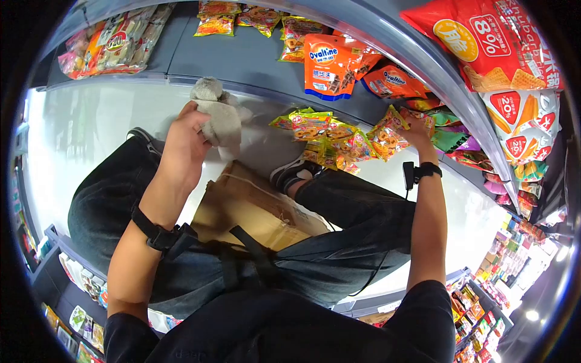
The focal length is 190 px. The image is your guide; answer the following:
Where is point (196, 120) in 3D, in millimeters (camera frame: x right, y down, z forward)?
(-139, -86, 223)

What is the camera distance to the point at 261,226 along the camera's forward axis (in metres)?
0.46

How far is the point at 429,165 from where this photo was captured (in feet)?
1.15

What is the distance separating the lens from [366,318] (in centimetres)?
101.7

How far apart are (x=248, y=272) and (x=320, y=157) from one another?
44.0 centimetres

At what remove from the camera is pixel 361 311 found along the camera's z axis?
1033 mm

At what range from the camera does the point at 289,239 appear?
48.3 centimetres

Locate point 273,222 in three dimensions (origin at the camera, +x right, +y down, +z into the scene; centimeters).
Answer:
(-5.7, 10.4, 46.1)

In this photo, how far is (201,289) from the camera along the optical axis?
0.30 meters

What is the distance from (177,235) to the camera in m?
0.23

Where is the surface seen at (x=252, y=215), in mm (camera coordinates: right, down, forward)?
(-106, 82, 442)

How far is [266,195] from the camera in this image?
0.57m

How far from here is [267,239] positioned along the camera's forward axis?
473 millimetres
